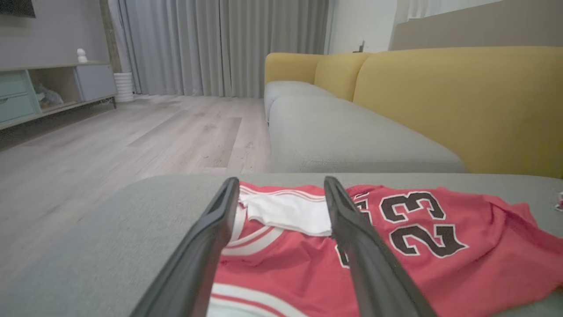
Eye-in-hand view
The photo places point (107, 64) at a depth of 7.2 ft.
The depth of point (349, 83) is 5.3 ft.
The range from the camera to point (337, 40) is 9.0 ft.
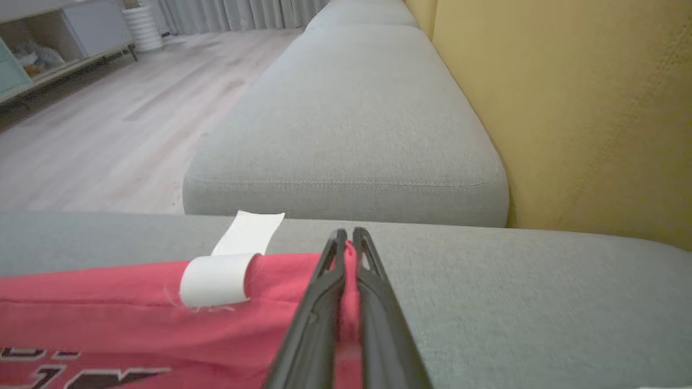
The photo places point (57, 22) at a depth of 5.5 ft.
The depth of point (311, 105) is 1.7 ft.
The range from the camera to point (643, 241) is 1.0 ft.
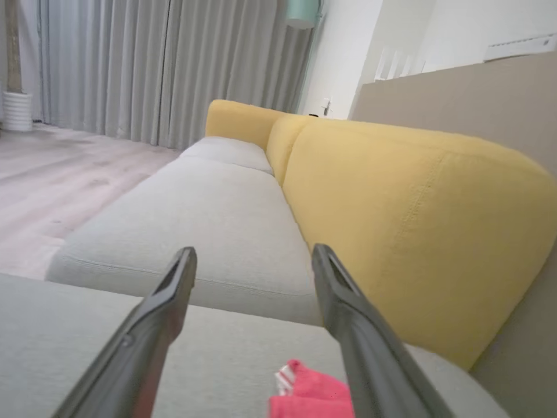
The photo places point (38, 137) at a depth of 8.4 ft.
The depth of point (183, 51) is 10.5 ft.
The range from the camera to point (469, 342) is 1.8 ft.
